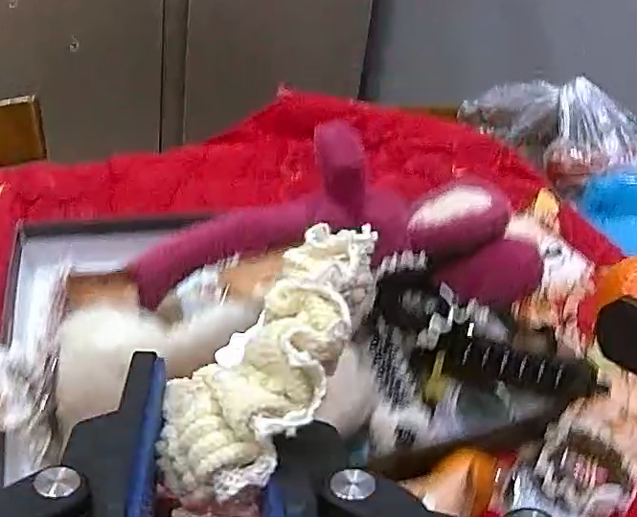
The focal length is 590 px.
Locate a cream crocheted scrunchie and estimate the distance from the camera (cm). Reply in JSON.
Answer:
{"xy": [282, 357], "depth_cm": 9.7}

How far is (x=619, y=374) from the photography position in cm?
40.0

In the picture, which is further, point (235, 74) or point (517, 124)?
point (235, 74)

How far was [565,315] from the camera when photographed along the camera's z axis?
44.1 centimetres

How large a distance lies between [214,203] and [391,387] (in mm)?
249

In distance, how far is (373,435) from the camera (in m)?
0.28

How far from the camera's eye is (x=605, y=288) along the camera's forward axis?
0.531 feet

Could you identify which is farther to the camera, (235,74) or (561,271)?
(235,74)

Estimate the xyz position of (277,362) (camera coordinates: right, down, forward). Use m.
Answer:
(-0.007, 0.017, 0.097)

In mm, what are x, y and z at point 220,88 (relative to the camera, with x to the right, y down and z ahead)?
(-221, -394, 1311)

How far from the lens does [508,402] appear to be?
13.76 inches

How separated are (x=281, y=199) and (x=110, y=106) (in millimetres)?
895

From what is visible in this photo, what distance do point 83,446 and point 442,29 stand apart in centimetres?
129.2

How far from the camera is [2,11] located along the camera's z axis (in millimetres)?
1000

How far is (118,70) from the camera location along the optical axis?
3.902 ft

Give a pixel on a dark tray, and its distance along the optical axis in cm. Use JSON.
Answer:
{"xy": [18, 275], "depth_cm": 34.3}

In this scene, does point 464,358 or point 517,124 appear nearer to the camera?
point 464,358

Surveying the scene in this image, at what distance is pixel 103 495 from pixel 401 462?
0.23 metres

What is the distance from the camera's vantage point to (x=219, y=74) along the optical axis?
4.229 feet
